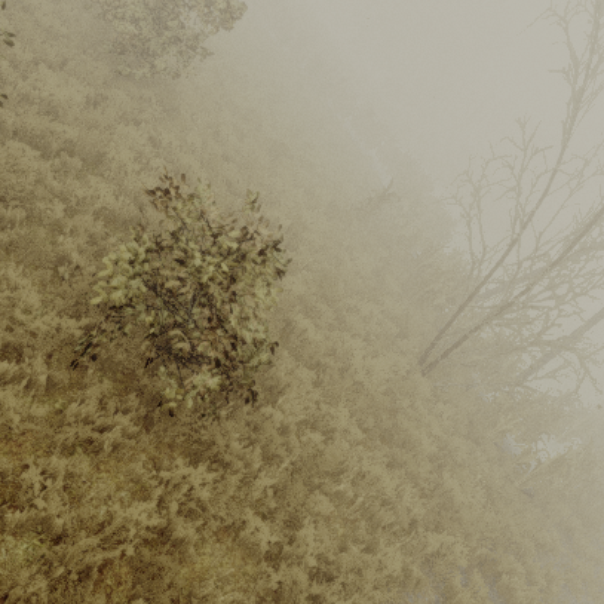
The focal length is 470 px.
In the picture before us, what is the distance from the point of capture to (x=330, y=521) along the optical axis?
21.9ft

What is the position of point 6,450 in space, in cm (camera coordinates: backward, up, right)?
(-485, -135, -268)

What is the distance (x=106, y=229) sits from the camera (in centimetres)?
742

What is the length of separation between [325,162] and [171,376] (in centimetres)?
1423

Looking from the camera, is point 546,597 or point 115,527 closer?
point 115,527

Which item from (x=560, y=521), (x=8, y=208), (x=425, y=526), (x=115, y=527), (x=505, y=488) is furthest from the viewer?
(x=560, y=521)

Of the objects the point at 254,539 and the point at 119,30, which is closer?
the point at 254,539

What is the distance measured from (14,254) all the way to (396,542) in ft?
22.1

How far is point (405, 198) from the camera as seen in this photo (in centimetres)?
1894

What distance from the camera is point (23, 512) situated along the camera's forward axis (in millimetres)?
4371

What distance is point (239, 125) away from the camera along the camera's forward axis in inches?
563

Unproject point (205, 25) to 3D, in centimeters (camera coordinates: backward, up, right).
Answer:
(-1035, 599, -201)

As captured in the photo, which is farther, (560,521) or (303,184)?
(303,184)

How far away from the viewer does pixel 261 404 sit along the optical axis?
7339 millimetres

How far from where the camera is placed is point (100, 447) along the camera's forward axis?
5.37 metres

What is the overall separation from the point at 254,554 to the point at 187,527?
0.97 m

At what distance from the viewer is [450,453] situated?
9.85 meters

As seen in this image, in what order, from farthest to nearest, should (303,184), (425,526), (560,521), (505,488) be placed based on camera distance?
(303,184)
(560,521)
(505,488)
(425,526)

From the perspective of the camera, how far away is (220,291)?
541 centimetres

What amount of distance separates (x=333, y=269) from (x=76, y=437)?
766 centimetres

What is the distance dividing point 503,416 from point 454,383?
1.47 m
